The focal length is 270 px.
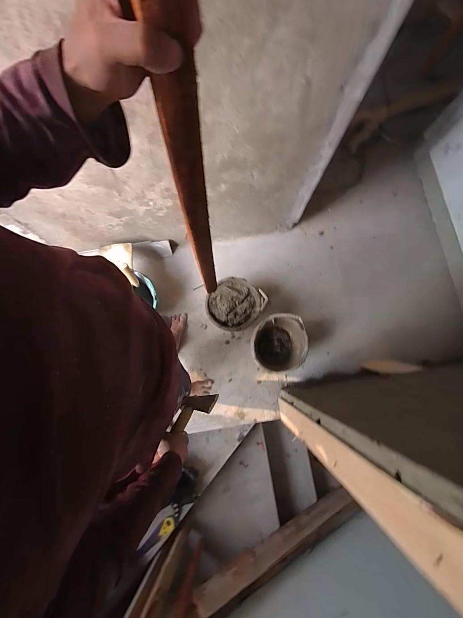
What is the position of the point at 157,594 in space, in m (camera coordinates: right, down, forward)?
(-0.307, 1.190, 1.112)

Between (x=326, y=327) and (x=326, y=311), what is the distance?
7.8 centimetres

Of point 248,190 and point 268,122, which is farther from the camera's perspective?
point 248,190

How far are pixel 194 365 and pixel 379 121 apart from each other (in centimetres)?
175.2

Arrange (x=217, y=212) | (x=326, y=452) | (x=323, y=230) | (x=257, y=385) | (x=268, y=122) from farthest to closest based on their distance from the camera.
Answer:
(x=323, y=230), (x=257, y=385), (x=217, y=212), (x=268, y=122), (x=326, y=452)

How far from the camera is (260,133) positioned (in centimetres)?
77.9

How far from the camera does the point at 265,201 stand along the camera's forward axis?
115.1 centimetres

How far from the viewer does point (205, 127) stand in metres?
0.74

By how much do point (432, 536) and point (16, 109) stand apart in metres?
0.65

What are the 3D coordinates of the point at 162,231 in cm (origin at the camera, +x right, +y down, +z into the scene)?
(-32.2, -36.1, 124.3)

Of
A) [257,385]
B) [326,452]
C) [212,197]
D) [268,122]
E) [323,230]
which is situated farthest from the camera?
[323,230]

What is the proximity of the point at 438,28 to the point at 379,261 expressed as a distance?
1301 mm

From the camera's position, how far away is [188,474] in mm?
1198

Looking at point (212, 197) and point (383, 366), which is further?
point (383, 366)

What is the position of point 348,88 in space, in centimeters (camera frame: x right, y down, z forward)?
(30.3, -56.8, 68.8)

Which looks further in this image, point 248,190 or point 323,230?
point 323,230

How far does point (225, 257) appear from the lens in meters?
1.39

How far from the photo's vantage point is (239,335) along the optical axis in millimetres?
1335

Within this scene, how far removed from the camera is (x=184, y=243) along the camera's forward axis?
1.39 m

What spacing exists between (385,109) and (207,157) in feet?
4.58

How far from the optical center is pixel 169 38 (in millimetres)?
188

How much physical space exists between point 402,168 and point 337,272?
76.3 centimetres

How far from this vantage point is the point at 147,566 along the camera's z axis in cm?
125.4
